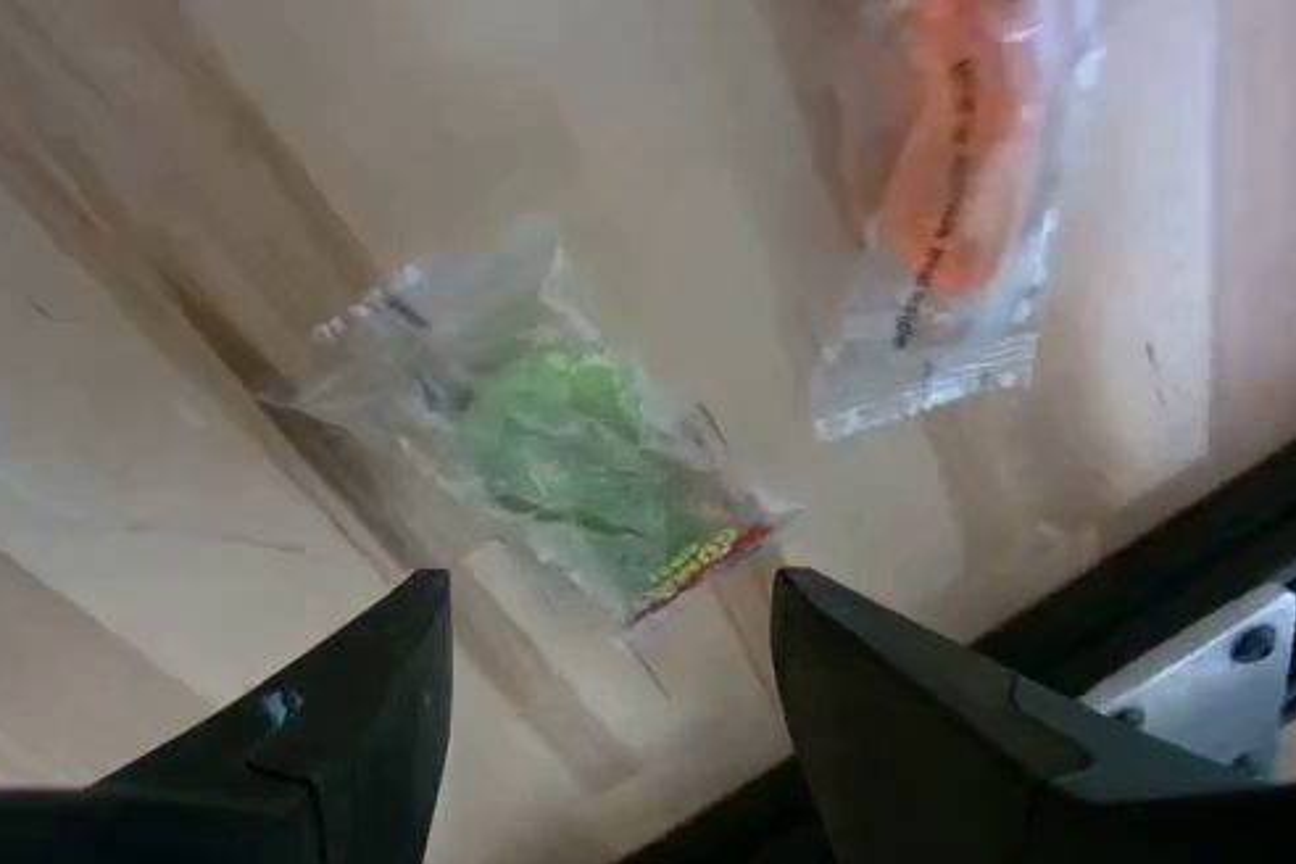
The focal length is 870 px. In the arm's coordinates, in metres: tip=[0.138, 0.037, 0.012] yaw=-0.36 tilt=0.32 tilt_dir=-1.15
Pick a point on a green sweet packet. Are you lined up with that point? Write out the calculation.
Green sweet packet: at (572, 449)
Going straight down, the gripper lands at: (585, 493)
Offset right in the picture ≈ -0.002 m
Offset up in the picture ≈ 0.008 m
Picture right, in the arm's axes = (cos(yaw), sin(yaw)) = (cos(-0.36), sin(-0.36)) = (0.936, -0.352)
Picture up, in the arm's axes = (-sin(yaw), cos(yaw)) = (0.352, 0.936)
Move = offset right * picture right + offset up * picture up = -0.002 * (0.936, -0.352) + 0.008 * (0.352, 0.936) = (0.001, 0.008) m
New position = tip + move = (0.138, 0.037) + (0.001, 0.008) = (0.139, 0.045) m
Distance to move = sqrt(0.001^2 + 0.008^2) = 0.008 m
Lined up (within 0.02 m)? 0.008 < 0.02, so yes
